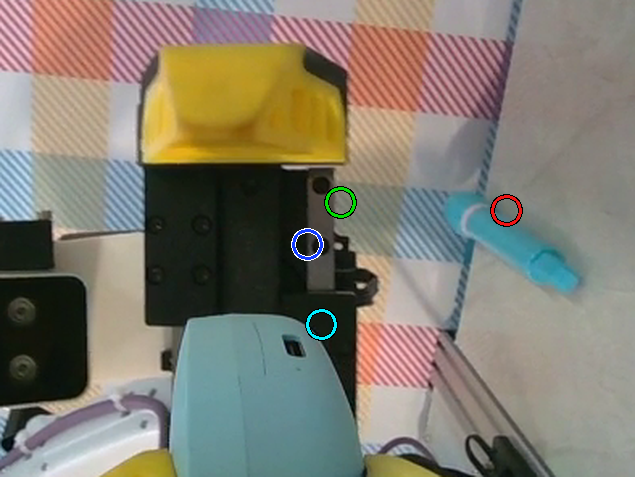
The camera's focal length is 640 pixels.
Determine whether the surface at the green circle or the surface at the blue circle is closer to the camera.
the surface at the blue circle
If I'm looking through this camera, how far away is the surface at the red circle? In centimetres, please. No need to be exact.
66 cm
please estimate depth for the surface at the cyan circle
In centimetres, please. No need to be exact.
20 cm
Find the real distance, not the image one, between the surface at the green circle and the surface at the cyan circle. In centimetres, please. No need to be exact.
56 cm
